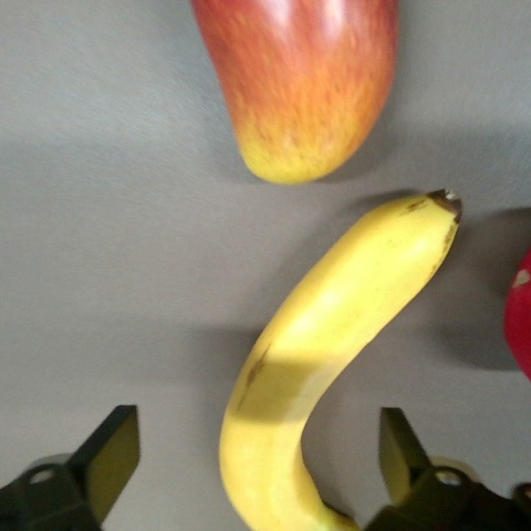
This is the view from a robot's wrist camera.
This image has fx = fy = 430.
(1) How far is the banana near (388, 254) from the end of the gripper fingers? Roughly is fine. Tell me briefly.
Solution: Measured at the fingertips, my distance to the banana near (388, 254) is 8 cm.
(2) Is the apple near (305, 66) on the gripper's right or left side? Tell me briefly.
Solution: Relative to my fingers, the apple near (305, 66) is on my right.
